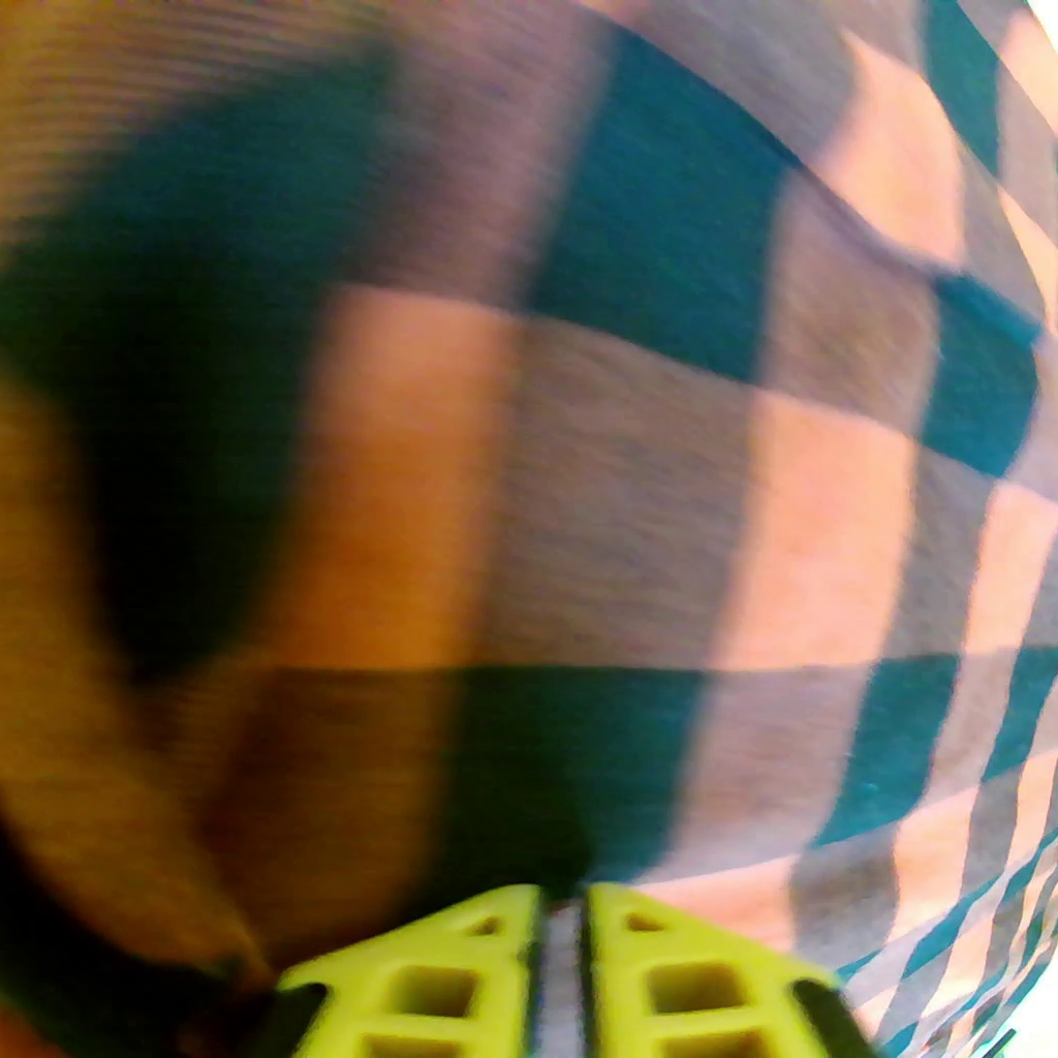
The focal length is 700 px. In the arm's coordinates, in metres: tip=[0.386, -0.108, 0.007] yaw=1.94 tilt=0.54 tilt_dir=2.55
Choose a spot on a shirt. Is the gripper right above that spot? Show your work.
Shirt: at (665, 496)
Where the gripper would land: (504, 867)
Gap right in the image ≈ 0.024 m
Gap up in the image ≈ 0.052 m
Image right, in the arm's axes = (cos(yaw), sin(yaw)) = (cos(1.94), sin(1.94)) = (-0.361, 0.933)
Image up, in the arm's axes = (-sin(yaw), cos(yaw)) = (-0.933, -0.361)
Move = gap right × image right + gap up × image up = 0.024 × (-0.361, 0.933) + 0.052 × (-0.933, -0.361) = (-0.057, 0.004) m
Target = tip + move = (0.386, -0.108) + (-0.057, 0.004) = (0.329, -0.104) m
Distance to move = √((-0.057)² + 0.004²) = 0.057 m
Lined up (within 0.02 m)? 0.057 ≥ 0.02, so no
